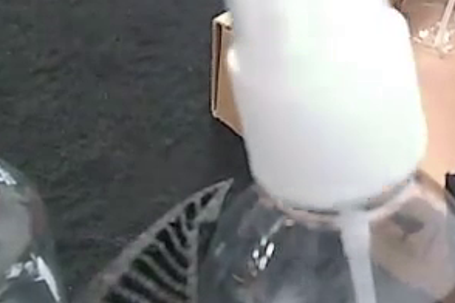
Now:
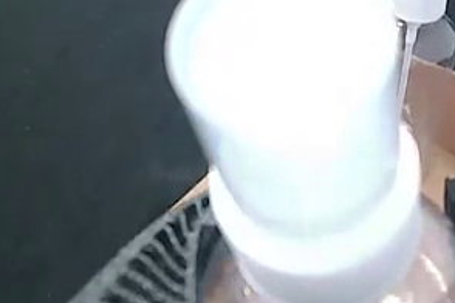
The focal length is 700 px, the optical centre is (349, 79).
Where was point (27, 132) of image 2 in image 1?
out of view
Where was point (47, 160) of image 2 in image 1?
out of view
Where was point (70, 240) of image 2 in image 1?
[133, 48]
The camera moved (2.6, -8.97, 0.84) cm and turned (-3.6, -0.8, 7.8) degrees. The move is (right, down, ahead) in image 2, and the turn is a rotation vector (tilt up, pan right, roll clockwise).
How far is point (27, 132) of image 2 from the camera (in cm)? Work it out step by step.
Match in image 1: out of view, so can't triangulate
Depth ~ 33.7 cm
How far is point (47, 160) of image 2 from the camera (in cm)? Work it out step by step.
Match in image 1: out of view, so can't triangulate
Depth ~ 32.8 cm
